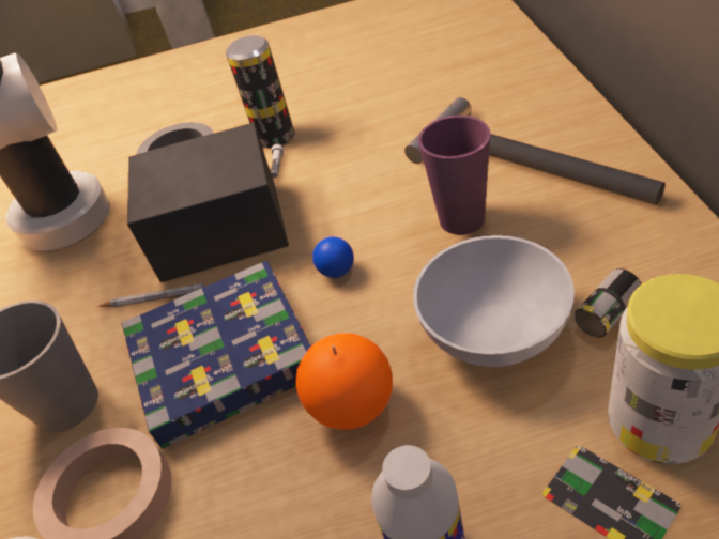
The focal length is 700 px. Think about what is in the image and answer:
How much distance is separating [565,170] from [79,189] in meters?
0.578

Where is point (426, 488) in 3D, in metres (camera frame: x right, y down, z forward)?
(0.041, 0.135, 0.424)

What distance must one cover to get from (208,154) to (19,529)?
0.408 meters

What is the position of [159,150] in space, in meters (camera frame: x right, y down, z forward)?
(-0.224, -0.134, 0.796)

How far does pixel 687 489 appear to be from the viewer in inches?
19.99

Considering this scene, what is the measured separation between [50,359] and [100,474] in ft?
0.360

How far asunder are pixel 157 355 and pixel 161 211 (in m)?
0.152

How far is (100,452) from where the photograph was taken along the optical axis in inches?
24.06

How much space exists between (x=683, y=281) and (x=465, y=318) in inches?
8.76

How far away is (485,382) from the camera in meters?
0.606

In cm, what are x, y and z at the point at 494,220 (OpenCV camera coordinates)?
(14.6, -5.2, 74.7)

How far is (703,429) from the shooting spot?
1.596 ft

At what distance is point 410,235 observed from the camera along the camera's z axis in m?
0.755

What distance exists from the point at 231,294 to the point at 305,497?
22.6 centimetres

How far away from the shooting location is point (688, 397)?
1.492ft

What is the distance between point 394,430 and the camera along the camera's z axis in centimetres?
58.9

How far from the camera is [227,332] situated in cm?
66.3

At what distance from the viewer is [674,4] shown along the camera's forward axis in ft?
2.535
